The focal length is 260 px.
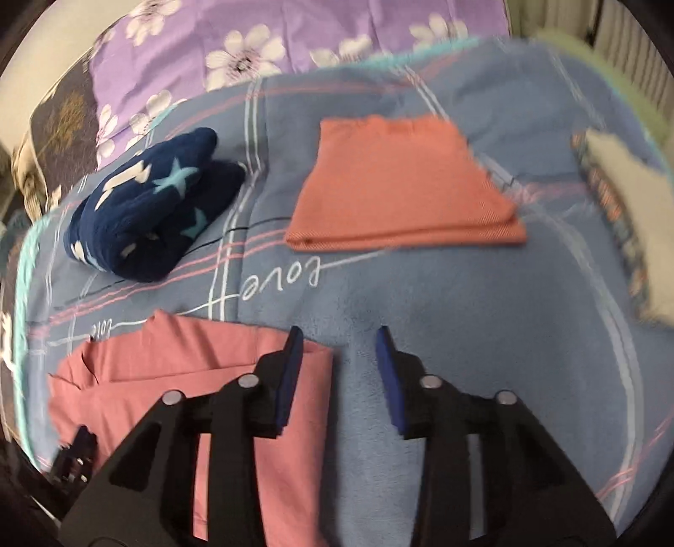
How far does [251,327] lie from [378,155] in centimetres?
21.5

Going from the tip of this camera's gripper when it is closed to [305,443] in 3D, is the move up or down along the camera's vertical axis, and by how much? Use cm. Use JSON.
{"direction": "down", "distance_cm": 6.9}

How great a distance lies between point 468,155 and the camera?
255 mm

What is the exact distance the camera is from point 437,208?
18.8 cm

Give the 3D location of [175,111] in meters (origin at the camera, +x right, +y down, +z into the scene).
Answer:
(-0.361, -0.346, 0.413)

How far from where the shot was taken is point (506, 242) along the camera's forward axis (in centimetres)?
16.9

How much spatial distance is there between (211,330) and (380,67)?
0.551m

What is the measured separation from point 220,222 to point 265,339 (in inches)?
6.14

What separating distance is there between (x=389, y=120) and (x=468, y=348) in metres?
0.326

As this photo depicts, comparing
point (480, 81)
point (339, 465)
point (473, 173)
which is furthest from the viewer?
point (480, 81)

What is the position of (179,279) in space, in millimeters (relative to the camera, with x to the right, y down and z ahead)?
(-150, 12, 213)

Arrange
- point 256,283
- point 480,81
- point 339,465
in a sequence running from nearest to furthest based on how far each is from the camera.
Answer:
point 339,465
point 256,283
point 480,81

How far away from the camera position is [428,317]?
0.157 meters

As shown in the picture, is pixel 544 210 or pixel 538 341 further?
pixel 544 210

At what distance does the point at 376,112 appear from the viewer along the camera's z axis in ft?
1.206

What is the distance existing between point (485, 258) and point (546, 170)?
225 mm

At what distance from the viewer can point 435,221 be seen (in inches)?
7.09

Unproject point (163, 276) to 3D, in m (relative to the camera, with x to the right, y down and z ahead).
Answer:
(-0.178, 0.010, 0.221)

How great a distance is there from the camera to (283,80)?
0.379 m

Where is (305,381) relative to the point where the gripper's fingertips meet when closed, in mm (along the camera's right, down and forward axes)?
(-21, 32, 14)

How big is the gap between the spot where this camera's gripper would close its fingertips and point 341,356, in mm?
33

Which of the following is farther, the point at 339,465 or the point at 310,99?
the point at 310,99

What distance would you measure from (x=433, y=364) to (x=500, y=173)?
244mm

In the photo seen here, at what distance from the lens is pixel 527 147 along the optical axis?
0.870ft

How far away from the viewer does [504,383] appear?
0.126 metres

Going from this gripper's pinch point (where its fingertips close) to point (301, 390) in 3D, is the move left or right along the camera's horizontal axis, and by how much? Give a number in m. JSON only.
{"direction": "left", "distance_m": 0.023}

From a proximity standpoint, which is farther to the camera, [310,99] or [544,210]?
[310,99]
